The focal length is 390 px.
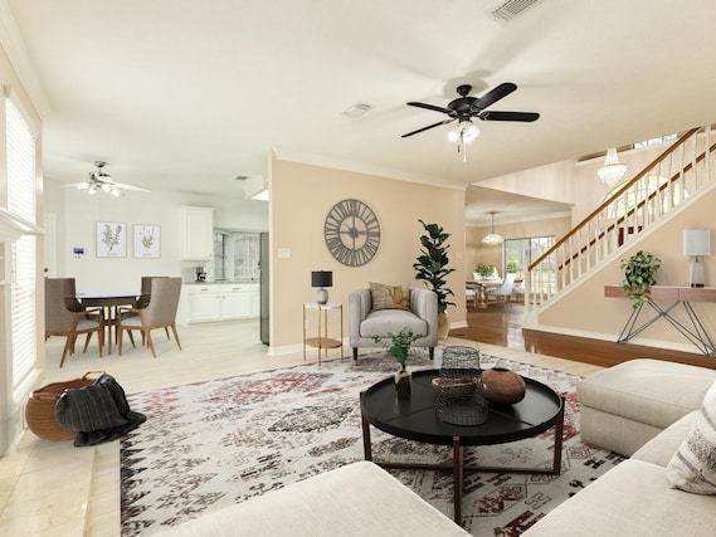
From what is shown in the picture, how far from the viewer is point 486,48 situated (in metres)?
2.52

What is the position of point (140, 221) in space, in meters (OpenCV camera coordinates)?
(-3.95, -0.85, 7.05)

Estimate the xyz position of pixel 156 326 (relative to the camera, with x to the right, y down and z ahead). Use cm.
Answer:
(-252, 73, 487)

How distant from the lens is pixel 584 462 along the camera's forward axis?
2.06 m

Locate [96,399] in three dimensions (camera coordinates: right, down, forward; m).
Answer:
(-1.59, 0.80, 2.37)

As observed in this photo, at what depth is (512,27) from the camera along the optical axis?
230 cm

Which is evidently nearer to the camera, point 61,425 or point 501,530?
point 501,530

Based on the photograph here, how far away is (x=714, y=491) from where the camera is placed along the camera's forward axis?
3.52ft

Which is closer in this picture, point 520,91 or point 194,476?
point 194,476

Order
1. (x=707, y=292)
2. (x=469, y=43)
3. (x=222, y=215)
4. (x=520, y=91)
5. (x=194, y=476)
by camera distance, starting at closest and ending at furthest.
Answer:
(x=194, y=476) → (x=469, y=43) → (x=520, y=91) → (x=707, y=292) → (x=222, y=215)

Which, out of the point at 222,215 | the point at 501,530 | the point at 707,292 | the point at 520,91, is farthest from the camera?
the point at 222,215

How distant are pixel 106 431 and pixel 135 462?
388 mm

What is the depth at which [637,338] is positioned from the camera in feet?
17.2

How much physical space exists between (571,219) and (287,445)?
372 inches

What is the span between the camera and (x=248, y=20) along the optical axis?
2.27m

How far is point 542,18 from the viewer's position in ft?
7.28

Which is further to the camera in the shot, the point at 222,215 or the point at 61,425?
the point at 222,215

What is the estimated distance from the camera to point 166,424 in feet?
8.71

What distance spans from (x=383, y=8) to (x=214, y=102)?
1846 millimetres

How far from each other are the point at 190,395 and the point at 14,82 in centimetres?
254

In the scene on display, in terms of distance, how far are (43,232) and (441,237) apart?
176 inches

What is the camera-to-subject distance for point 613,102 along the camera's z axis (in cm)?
338

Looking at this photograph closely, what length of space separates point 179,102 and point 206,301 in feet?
15.4
